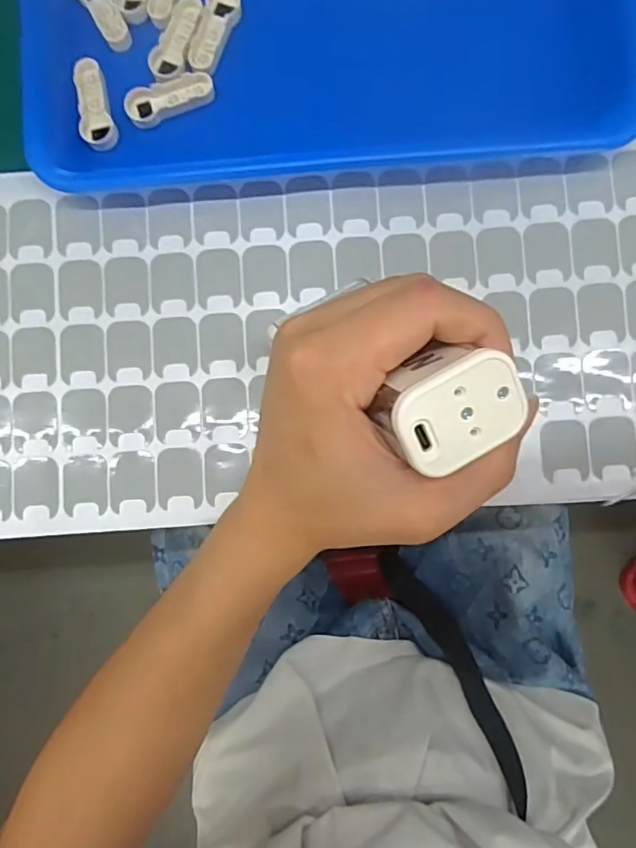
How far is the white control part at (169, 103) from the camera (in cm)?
31.3
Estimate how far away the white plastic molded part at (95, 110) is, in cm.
31.3
